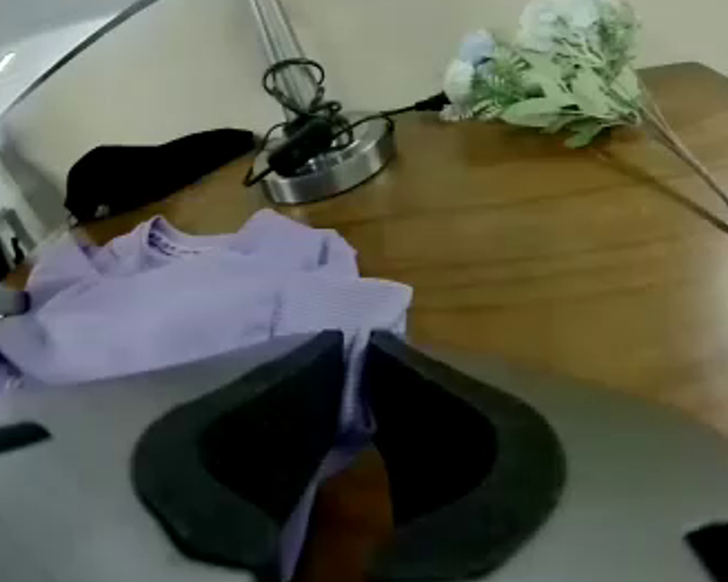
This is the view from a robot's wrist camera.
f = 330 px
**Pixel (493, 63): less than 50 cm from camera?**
Yes

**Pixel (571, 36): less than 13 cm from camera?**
No

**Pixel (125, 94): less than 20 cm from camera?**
No

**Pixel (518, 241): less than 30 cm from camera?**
Yes

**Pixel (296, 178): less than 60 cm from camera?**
Yes

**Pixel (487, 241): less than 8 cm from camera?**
No

